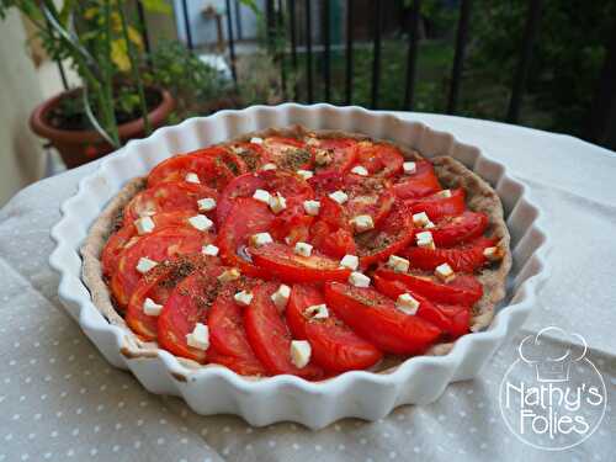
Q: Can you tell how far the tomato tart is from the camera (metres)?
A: ~0.490 m.
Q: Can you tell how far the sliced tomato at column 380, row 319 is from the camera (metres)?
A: ~0.437 m.
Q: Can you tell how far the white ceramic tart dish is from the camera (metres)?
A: ~0.403 m.
